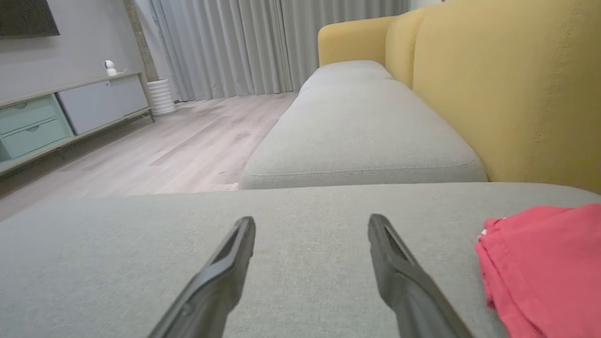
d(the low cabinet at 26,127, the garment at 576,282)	2557 millimetres
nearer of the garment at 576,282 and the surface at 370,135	the garment at 576,282
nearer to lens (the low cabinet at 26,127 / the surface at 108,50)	the low cabinet at 26,127
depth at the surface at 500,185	425 millimetres
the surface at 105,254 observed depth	346 millimetres
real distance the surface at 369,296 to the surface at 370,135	505 millimetres
